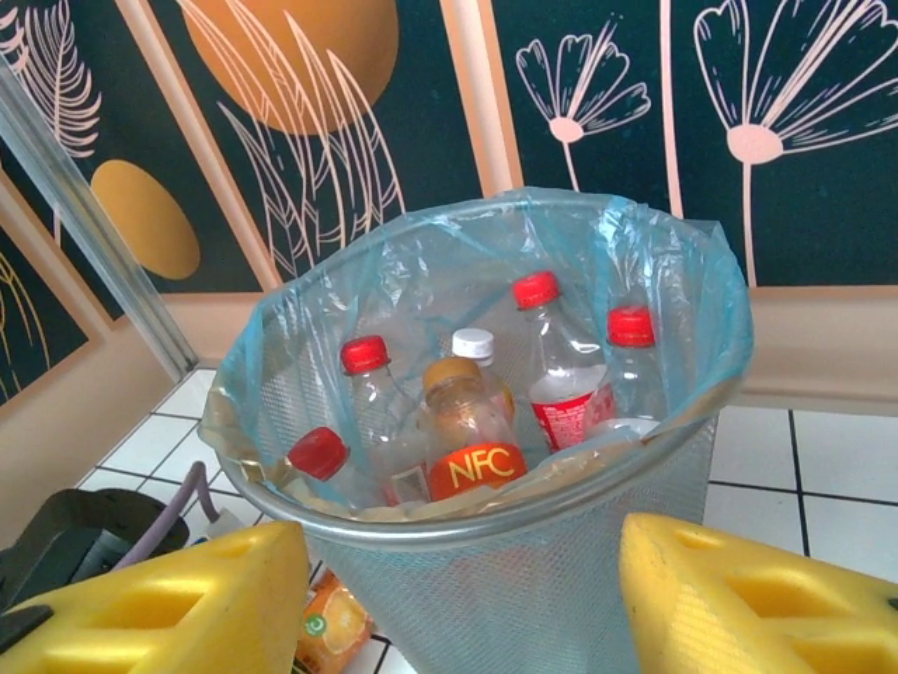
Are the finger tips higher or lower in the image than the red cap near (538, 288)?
lower
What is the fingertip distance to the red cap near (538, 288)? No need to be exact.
approximately 12in
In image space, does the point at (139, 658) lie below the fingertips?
yes
